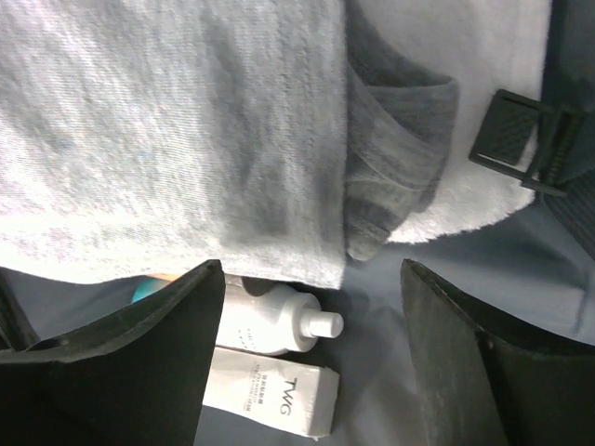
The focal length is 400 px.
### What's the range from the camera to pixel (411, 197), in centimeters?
14.5 cm

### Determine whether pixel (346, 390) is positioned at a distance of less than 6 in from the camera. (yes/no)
No

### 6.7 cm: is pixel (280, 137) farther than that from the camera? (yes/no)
Yes

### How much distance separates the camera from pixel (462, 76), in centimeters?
13.2 cm

